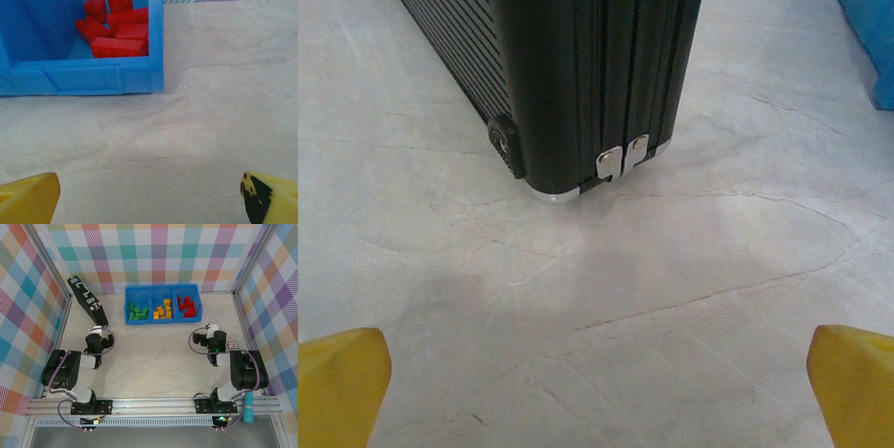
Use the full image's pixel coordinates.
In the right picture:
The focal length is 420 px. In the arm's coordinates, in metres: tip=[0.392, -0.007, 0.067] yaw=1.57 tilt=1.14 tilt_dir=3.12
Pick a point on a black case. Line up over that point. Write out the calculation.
Black case: at (580, 42)
Going straight down, the gripper lands at: (591, 403)
Error right in the picture ≈ -0.005 m
Error up in the picture ≈ 0.065 m
Picture right, in the arm's axes = (cos(yaw), sin(yaw)) = (cos(1.57), sin(1.57)) = (0.001, 1.000)
Picture up, in the arm's axes = (-sin(yaw), cos(yaw)) = (-1.000, 0.001)
Move = error right * picture right + error up * picture up = -0.005 * (0.001, 1.000) + 0.065 * (-1.000, 0.001) = (-0.065, -0.005) m
Target = tip + move = (0.392, -0.007) + (-0.065, -0.005) = (0.327, -0.012) m
Length of the move = sqrt((-0.065)^2 + (-0.005)^2) = 0.065 m
Lined up before the move (within 0.02 m)? 0.065 >= 0.02, so no
